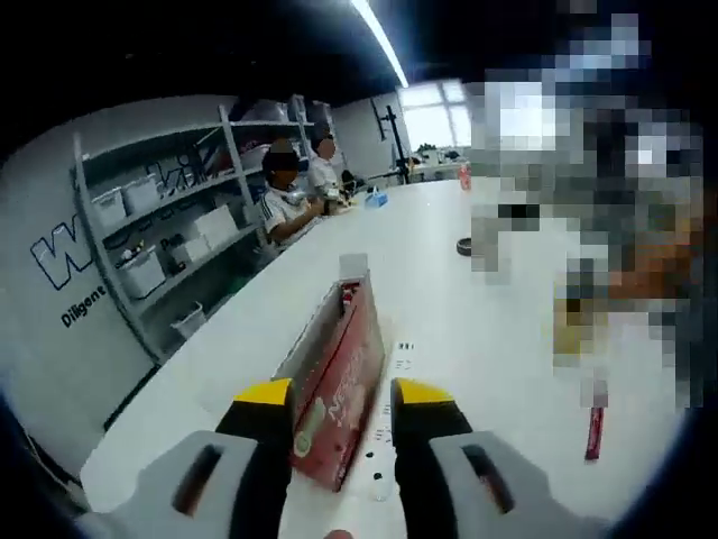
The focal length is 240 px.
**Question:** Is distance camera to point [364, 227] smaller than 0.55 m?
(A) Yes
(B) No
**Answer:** (B) No

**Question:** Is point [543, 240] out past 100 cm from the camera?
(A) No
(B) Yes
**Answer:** (A) No

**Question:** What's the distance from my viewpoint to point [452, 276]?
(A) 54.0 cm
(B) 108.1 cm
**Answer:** (A) 54.0 cm

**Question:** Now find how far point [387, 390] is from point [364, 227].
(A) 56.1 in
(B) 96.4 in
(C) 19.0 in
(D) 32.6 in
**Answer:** (D) 32.6 in

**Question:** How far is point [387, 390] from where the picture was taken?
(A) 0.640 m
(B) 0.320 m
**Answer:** (B) 0.320 m

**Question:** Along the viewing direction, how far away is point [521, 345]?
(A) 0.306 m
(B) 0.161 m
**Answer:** (A) 0.306 m

